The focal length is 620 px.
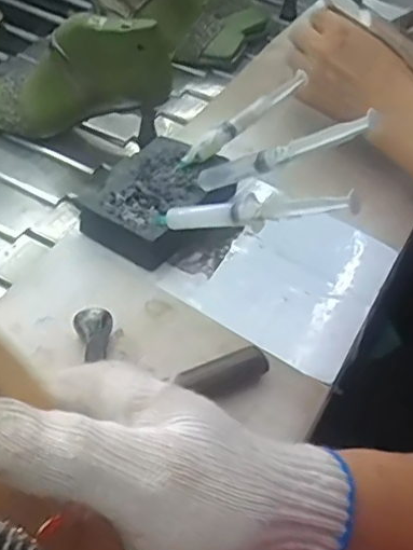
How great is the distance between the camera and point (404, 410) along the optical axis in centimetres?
84.2

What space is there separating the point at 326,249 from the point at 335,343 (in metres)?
0.101

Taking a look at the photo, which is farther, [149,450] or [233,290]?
[233,290]

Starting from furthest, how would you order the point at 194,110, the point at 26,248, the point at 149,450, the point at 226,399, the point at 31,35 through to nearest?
the point at 31,35, the point at 194,110, the point at 26,248, the point at 226,399, the point at 149,450

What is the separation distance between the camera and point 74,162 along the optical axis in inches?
27.24

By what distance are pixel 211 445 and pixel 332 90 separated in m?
0.473

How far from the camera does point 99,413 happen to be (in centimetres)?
22.4

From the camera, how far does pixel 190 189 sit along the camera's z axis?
52.8 centimetres

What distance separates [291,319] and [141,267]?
0.416ft

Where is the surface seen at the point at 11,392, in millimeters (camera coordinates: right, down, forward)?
(-68, 41, 211)

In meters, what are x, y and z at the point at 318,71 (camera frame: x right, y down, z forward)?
(0.104, -0.188, 0.611)

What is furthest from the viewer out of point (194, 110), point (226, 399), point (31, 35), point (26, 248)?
point (31, 35)

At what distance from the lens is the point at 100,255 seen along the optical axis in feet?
1.686

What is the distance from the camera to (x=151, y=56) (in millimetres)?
662

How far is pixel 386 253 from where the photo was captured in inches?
22.11

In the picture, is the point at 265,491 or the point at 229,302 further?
the point at 229,302

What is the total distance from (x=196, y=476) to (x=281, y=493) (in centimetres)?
4.1

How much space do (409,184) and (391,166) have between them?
2.4 cm

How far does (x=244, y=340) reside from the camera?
470 millimetres

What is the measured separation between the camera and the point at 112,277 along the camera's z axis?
19.53 inches

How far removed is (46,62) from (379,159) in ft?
1.151

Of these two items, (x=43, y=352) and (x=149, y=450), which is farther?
(x=43, y=352)

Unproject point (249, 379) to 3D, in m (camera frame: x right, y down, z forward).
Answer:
(0.030, 0.073, 0.431)
